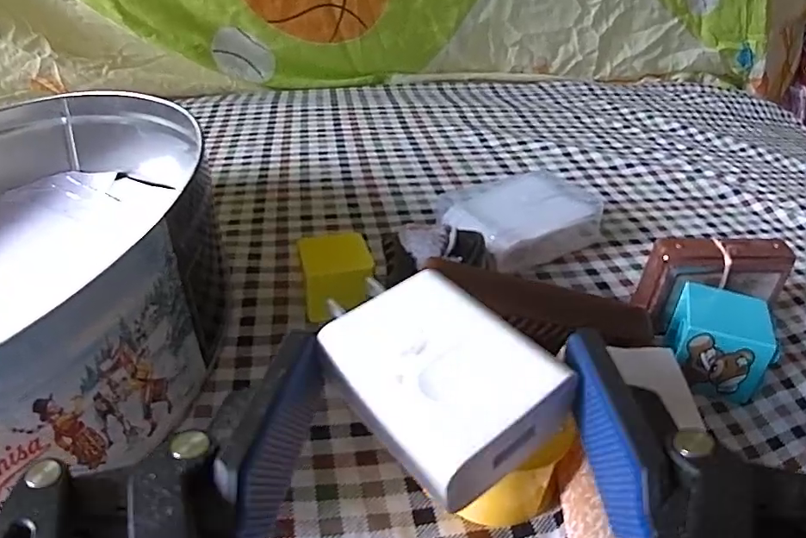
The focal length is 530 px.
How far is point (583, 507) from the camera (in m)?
0.121
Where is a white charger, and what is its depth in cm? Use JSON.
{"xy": [458, 394], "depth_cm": 9.9}
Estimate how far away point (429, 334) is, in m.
0.111
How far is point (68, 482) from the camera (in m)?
0.061
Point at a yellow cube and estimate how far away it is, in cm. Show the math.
Pixel: (338, 262)
Edges: (304, 280), (374, 270)
Size in pixels = sqrt((374 - 304)**2 + (280 - 270)**2) = 71 px
True size ~ 2.8 cm
Distance from the camera = focal length * true size / size in pixels = 530 * 2.8 / 71 = 20.9 cm
